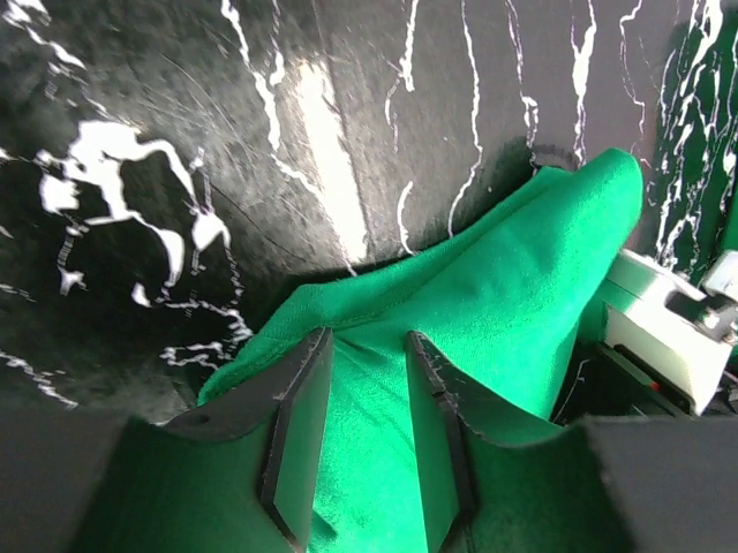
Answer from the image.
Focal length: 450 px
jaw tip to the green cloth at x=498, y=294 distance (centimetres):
5
